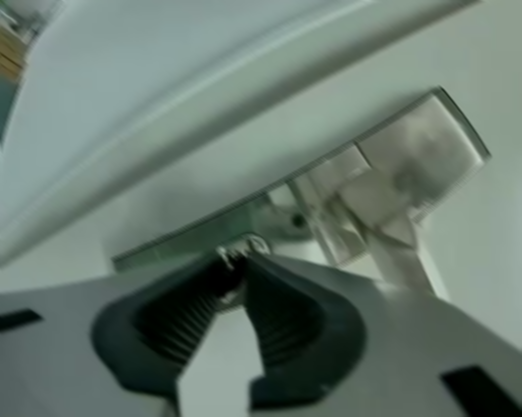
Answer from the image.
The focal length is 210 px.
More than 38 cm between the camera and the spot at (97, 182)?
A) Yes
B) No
B
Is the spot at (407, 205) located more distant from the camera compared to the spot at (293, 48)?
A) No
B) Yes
A
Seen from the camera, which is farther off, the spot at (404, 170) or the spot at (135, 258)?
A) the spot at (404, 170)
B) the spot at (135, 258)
B
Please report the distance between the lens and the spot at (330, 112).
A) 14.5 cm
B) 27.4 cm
A
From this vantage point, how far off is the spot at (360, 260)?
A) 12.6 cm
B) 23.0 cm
A
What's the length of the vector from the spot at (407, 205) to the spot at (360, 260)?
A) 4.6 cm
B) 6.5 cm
A
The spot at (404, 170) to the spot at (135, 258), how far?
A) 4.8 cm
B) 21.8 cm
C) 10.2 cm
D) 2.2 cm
B
